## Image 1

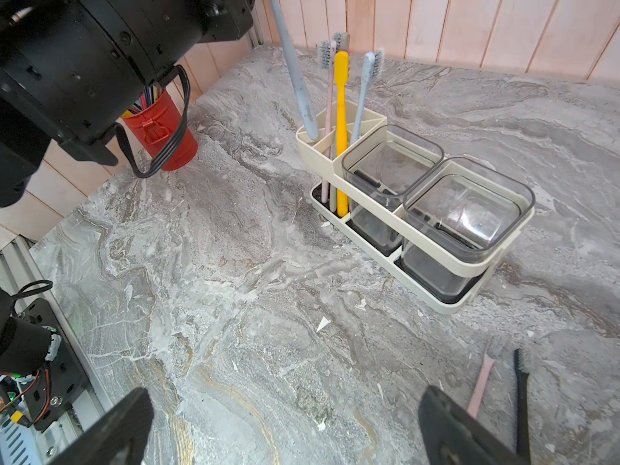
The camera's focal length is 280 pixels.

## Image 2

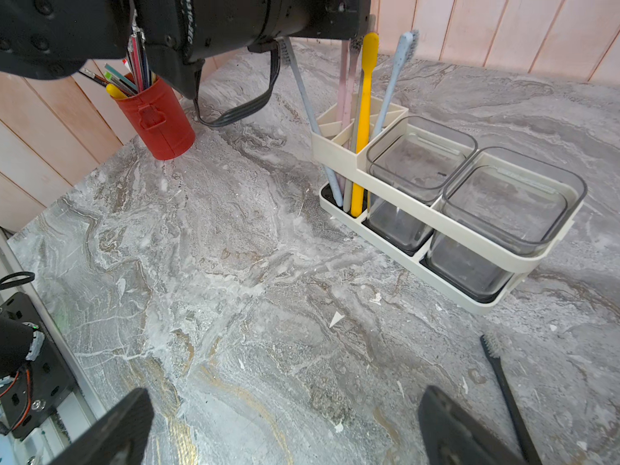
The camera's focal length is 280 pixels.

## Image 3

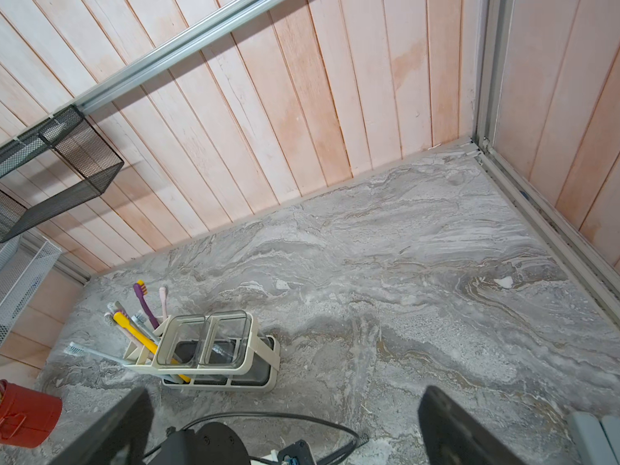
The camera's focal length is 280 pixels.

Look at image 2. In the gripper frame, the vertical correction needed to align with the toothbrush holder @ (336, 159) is 3.1 centimeters up.
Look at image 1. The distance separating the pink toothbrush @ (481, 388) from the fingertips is 25.0 centimeters.
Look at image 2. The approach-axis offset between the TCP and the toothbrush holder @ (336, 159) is 24.5 centimeters.
